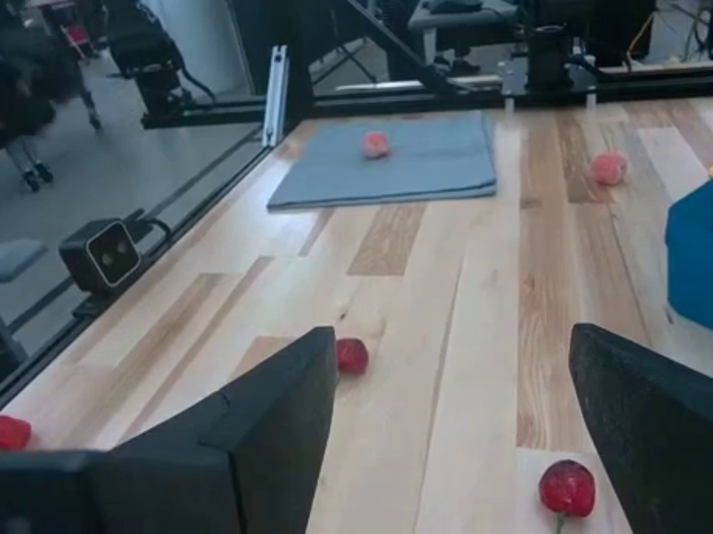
Compared to the dark red fruit located at <565, 481>, is the small red fruit located at <2, 427> more to the left or to the right in this photo? left
If we drive the gripper forward 100 millimetres, do the fingertips stop short of the point where they'd be even with the dark red fruit located at <565, 481>? No.
